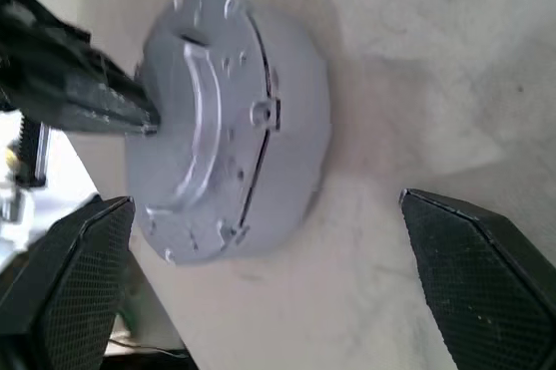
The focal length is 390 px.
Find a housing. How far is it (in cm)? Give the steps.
Position in the image: (291, 141)
Opposite edges: (207, 259), (251, 5)
Size in pixels = sqrt((251 - 207)^2 + (259 - 5)^2) = 258 px
Physical size: about 7.5 cm
Distance from the camera = focal length * physical size / size in pixels = 390 * 7.5 / 258 = 11.3 cm
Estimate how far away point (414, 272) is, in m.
0.104
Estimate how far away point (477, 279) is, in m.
0.070
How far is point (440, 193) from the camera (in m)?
0.099
